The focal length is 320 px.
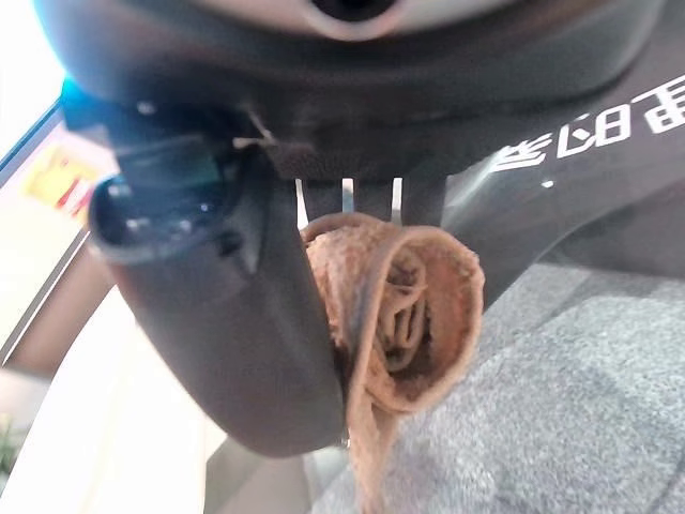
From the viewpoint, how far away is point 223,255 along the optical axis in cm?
5.0

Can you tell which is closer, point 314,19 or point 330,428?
point 314,19

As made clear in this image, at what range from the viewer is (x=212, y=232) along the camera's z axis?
0.161 feet

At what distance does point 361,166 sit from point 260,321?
3.6 centimetres

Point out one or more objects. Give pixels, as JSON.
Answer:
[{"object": "cloth", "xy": [412, 311]}]

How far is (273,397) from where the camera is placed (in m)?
0.067

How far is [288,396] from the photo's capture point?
0.067 m

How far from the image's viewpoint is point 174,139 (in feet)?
0.157

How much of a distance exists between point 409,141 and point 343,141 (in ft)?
0.038

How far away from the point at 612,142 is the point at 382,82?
133 millimetres

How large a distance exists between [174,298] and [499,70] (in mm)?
60

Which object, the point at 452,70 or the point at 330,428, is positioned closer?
the point at 452,70

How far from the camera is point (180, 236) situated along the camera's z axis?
0.050m

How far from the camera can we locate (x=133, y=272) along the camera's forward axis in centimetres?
5.0

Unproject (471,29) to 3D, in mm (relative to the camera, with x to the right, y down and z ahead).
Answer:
(17, -31, 41)

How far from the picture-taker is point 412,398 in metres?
0.084

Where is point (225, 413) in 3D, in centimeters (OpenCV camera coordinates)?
(-2.4, 3.0, 6.8)
